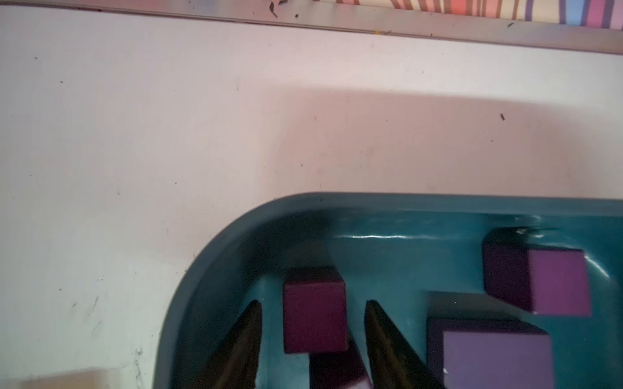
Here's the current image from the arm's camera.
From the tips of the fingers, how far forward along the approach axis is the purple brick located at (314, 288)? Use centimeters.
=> 1.1 centimeters
